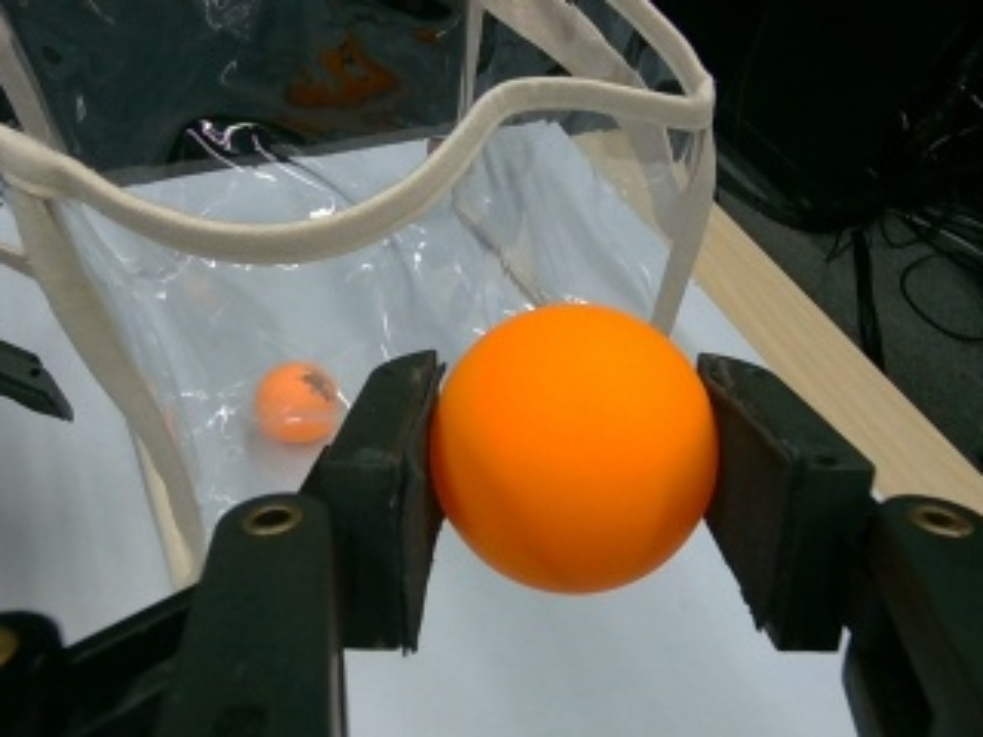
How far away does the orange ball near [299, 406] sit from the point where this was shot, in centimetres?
That's 31.8 cm.
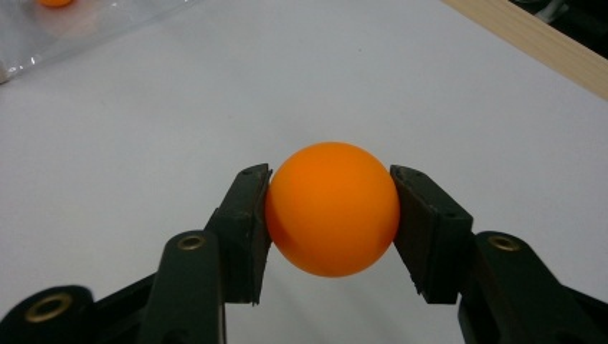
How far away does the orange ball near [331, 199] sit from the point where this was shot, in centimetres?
That's 7.2 cm.
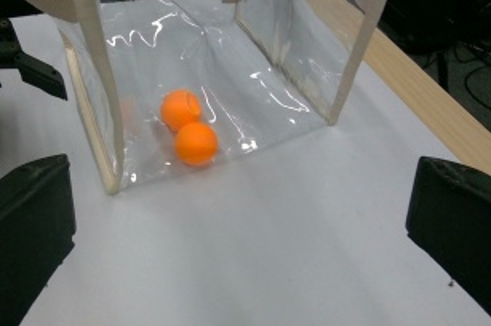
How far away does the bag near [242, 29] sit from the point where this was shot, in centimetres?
That's 46.2 cm.
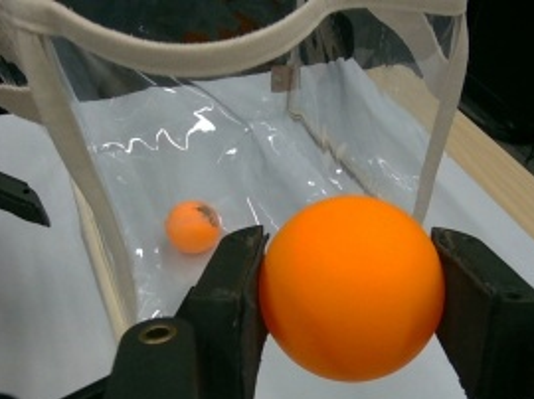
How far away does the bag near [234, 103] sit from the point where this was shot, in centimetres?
That's 45.7 cm.
